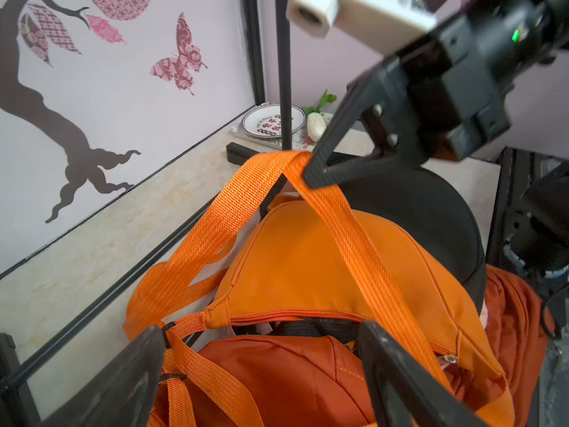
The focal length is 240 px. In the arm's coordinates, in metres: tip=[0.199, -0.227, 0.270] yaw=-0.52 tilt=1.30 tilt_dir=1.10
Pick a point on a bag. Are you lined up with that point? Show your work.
Bag: pixel (344, 245)
Where the gripper would land if it went straight down: (287, 416)
Gap right in the picture ≈ 0.061 m
Gap up in the picture ≈ 0.083 m
Picture right, in the arm's axes = (cos(yaw), sin(yaw)) = (cos(-0.52), sin(-0.52)) = (0.868, -0.497)
Picture up, in the arm's axes = (-sin(yaw), cos(yaw)) = (0.497, 0.868)
Move = gap right × picture right + gap up × picture up = 0.061 × (0.868, -0.497) + 0.083 × (0.497, 0.868) = (0.094, 0.042) m
Target = tip + move = (0.199, -0.227) + (0.094, 0.042) = (0.293, -0.185) m
Distance to move = √(0.094² + 0.042²) = 0.103 m
Lined up (within 0.02 m)? 0.103 ≥ 0.02, so no
